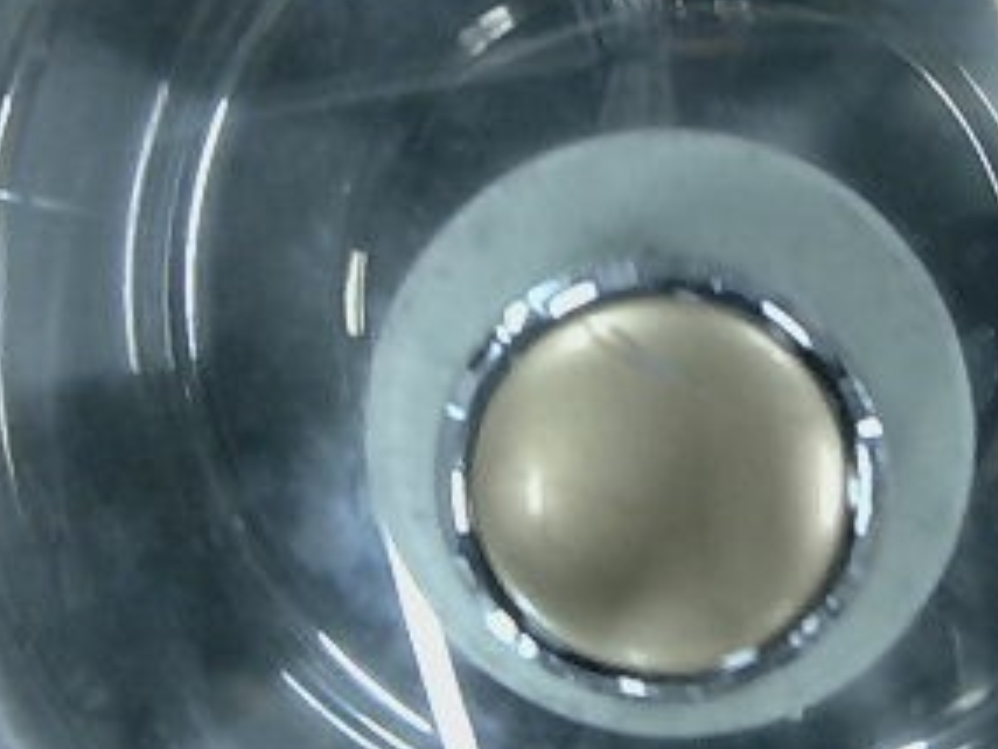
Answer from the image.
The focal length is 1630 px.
| the knob width, estimated (inches) | 1.5 |
